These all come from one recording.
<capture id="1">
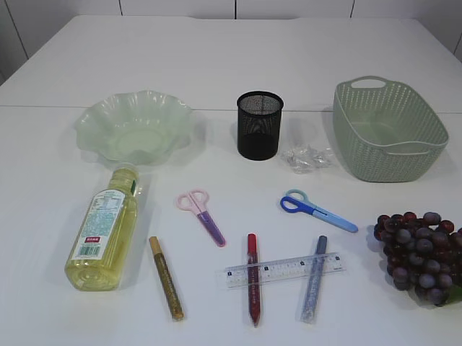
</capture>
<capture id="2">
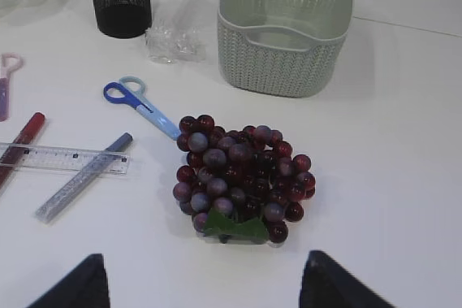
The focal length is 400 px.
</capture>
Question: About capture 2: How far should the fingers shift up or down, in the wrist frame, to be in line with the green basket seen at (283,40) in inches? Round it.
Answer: up by 1 inch

